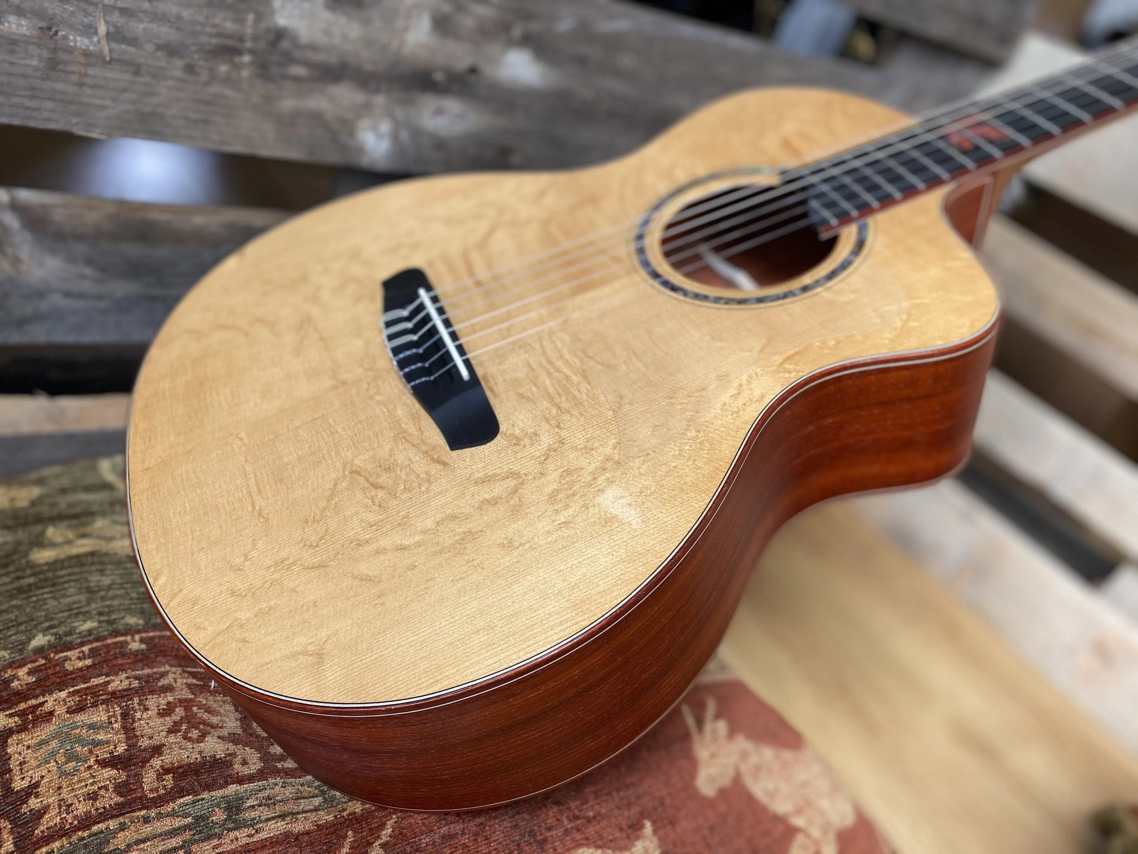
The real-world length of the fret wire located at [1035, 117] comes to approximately 4.6 centimetres.
